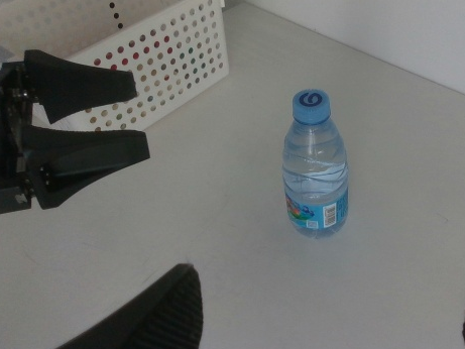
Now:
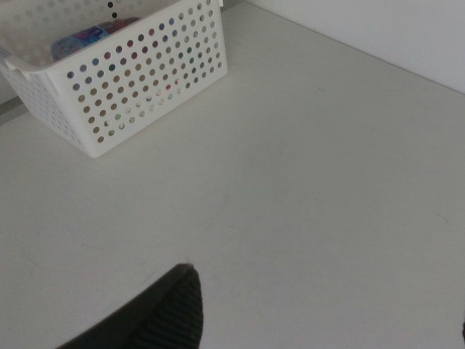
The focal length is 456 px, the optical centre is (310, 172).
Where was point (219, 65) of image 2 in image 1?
[220, 65]
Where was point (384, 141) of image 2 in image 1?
[385, 142]
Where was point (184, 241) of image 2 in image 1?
[184, 241]
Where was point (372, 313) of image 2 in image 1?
[373, 313]
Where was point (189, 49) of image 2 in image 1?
[190, 50]
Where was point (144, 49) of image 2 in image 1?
[146, 50]
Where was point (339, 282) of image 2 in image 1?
[339, 282]
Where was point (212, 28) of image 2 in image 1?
[213, 29]
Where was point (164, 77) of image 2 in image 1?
[166, 77]
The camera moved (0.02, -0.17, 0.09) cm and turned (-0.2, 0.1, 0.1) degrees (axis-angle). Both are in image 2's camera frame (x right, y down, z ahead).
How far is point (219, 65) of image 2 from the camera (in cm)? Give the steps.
Match in image 1: (220, 65)
Lens distortion: small
Without the rotation = (220, 65) rotated by (0.2, -0.1, -0.1) degrees = (219, 63)
Shift in y = 63 - 65 = -2 px, too small to triangulate
Estimated depth: about 68.1 cm
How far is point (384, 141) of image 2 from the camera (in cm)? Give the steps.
Match in image 1: (385, 142)
Lens distortion: small
Without the rotation = (385, 142) rotated by (0.2, -0.1, -0.1) degrees = (384, 140)
Shift in y = 140 - 141 = -1 px, too small to triangulate
Estimated depth: about 58.9 cm
